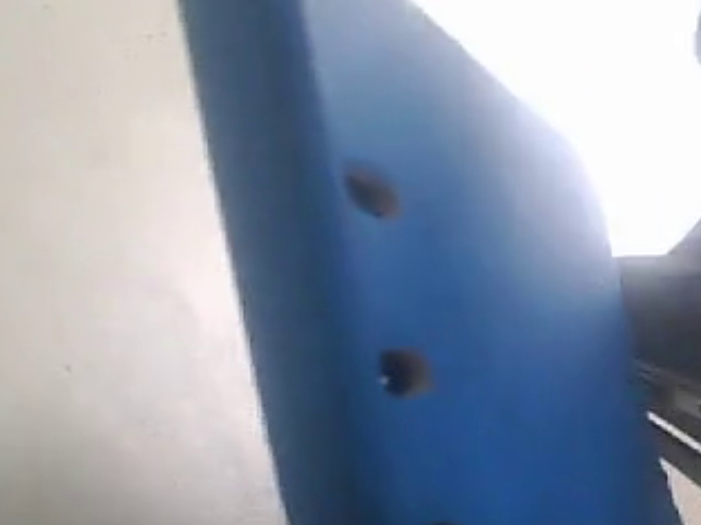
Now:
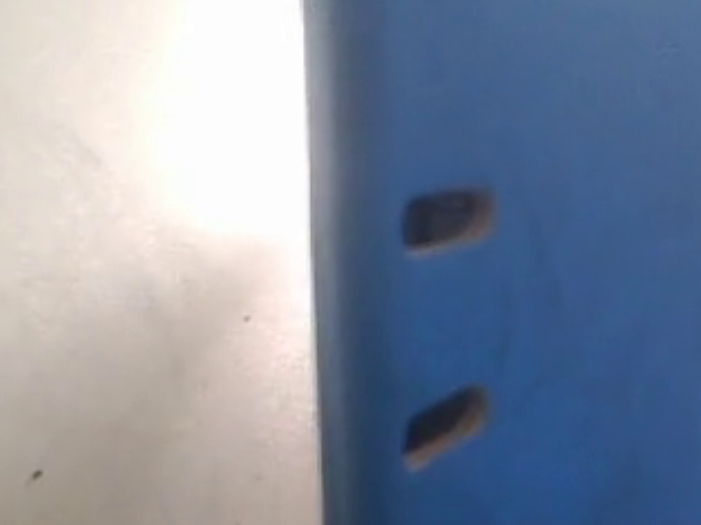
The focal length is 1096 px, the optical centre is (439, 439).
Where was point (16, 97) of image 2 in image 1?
[123, 252]
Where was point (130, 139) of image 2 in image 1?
[220, 290]
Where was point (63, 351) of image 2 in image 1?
[151, 491]
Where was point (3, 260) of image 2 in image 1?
[103, 404]
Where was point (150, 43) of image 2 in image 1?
hidden
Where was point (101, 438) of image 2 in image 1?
out of view
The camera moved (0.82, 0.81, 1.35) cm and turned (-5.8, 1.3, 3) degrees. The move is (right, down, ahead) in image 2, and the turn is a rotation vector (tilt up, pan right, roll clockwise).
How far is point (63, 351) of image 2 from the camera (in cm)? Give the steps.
Same point in image 1: (151, 491)
Lens distortion: small
Corrected for the turn = (151, 491) rotated by (5.8, -1.3, -3) degrees = (125, 396)
Disparity in x = 125 - 63 = 62 px
Pixels from centre = 125 - 439 = -314 px
Depth = (focal length * move right - pixels from centre * move ahead) / disparity = (1096 * 0.82 - (-314) * 1.35) / 62 = (898.72 - (-423.9)) / 62 = 1322.62 / 62 = 21.3 cm
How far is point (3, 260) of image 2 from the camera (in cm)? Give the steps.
Same point in image 1: (103, 404)
Lens distortion: small
Corrected for the turn = (103, 404) rotated by (5.8, -1.3, -3) degrees = (69, 310)
Disparity in x = 69 - 3 = 66 px
Pixels from centre = 69 - 439 = -370 px
Depth = (focal length * move right - pixels from centre * move ahead) / disparity = (1096 * 0.82 - (-370) * 1.35) / 66 = (898.72 - (-499.5)) / 66 = 1398.22 / 66 = 21.2 cm
